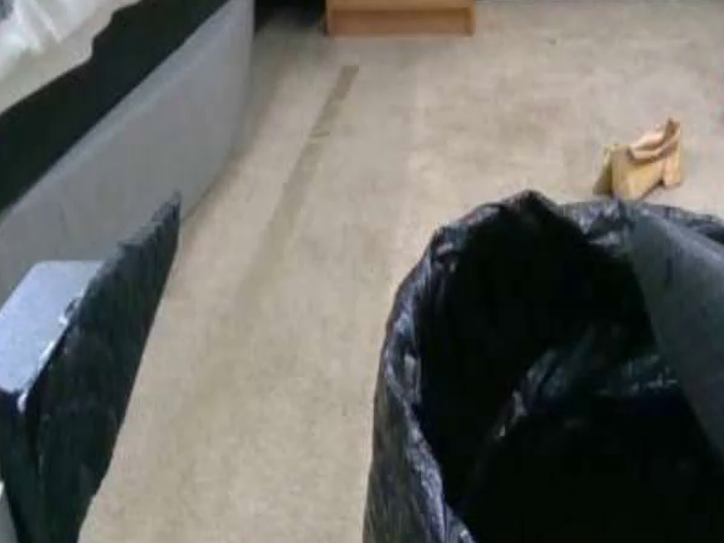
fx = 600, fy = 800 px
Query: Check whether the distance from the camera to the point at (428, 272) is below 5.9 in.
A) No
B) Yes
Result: A)
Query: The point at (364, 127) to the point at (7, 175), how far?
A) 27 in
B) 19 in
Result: A)
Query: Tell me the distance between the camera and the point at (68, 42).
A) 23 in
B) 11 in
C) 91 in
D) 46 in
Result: A)
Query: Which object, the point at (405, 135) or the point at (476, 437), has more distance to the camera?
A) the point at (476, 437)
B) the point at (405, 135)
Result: B)
